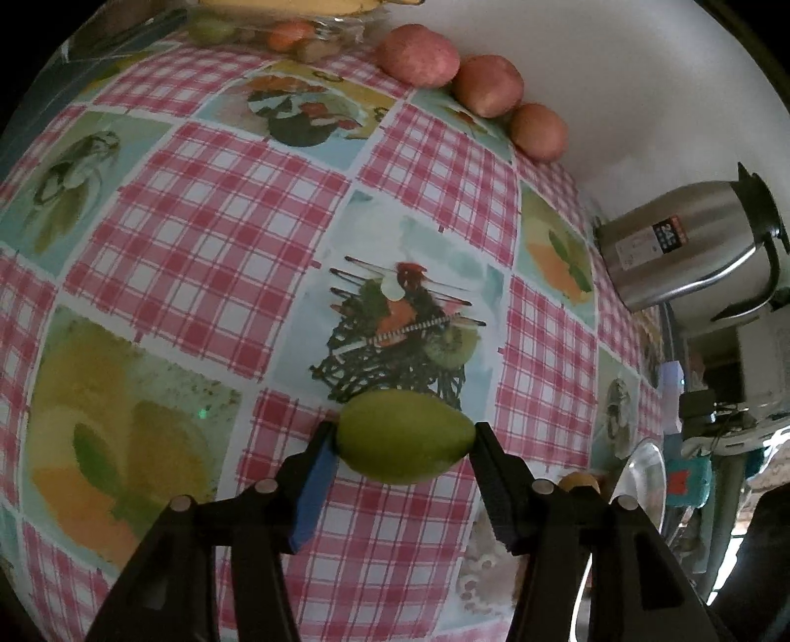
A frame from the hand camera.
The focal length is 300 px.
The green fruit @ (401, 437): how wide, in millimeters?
49 millimeters

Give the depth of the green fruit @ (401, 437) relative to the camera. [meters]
0.100 meters

